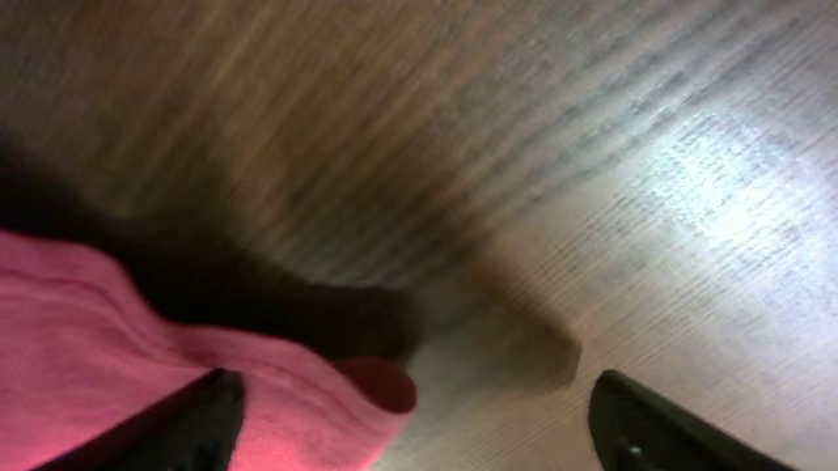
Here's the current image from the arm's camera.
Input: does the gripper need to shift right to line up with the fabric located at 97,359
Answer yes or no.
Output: no
